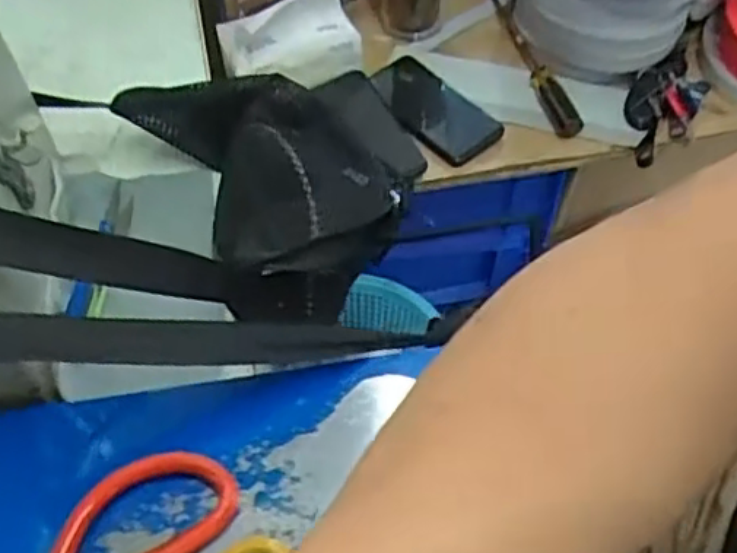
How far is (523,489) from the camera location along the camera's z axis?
0.227 metres

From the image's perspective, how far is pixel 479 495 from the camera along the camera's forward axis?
0.745 ft

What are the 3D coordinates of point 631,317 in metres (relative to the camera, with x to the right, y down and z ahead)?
(0.075, 0.012, 0.241)

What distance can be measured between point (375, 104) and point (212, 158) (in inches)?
15.99

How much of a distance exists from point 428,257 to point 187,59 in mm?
526

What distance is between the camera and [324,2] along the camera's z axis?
0.899m

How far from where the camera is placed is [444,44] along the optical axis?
105.1cm

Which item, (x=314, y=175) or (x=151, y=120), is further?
(x=151, y=120)

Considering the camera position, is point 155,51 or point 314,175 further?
point 155,51

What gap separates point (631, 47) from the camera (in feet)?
3.103

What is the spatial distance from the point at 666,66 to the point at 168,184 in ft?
2.249

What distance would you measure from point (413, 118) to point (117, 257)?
799mm

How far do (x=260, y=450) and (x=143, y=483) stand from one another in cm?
5.5

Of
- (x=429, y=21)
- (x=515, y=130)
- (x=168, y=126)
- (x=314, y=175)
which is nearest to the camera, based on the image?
(x=314, y=175)

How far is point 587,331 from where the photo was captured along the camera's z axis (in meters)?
0.243

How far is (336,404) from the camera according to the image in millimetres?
409

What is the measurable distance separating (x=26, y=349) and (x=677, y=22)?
82.7 cm

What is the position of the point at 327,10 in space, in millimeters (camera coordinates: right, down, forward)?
(-45, -290, 902)

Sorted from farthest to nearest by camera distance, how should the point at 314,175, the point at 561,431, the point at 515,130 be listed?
the point at 515,130, the point at 314,175, the point at 561,431

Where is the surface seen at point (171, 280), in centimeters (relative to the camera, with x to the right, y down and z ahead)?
(-9.7, 0.2, 40.6)

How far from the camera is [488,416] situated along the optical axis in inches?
9.38

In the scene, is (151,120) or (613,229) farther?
(151,120)

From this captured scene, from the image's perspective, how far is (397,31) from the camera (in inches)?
40.03
